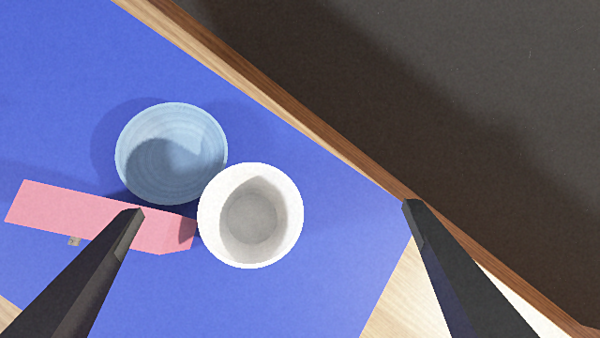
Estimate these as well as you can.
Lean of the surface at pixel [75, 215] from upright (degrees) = 90
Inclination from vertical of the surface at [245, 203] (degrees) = 90
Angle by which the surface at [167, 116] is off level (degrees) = 50
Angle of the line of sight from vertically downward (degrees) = 16
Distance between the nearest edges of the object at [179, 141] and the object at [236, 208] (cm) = 1.5
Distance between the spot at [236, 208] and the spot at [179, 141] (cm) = 9.0
